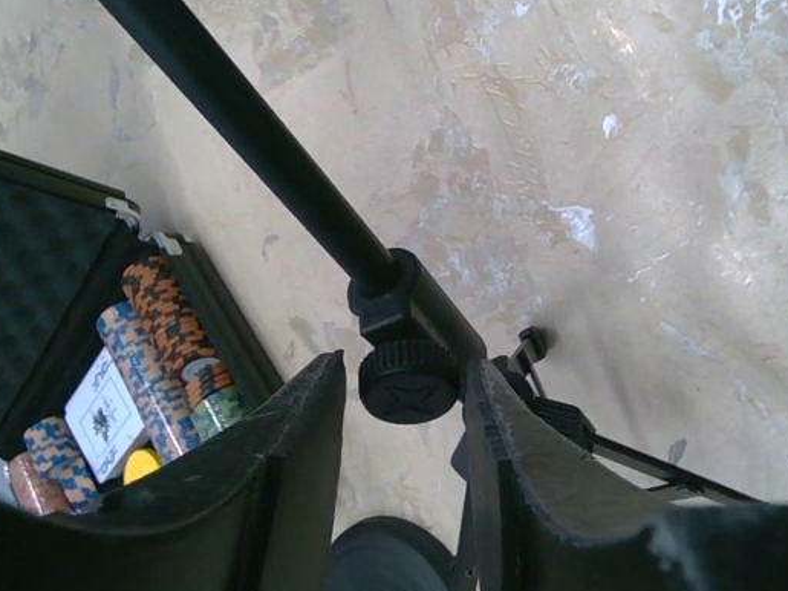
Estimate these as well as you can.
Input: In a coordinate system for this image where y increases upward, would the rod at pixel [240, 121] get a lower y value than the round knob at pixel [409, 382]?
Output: no
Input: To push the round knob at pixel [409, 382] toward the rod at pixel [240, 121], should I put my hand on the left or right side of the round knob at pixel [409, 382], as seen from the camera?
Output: right
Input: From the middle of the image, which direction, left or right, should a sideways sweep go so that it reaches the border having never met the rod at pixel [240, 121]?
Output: right
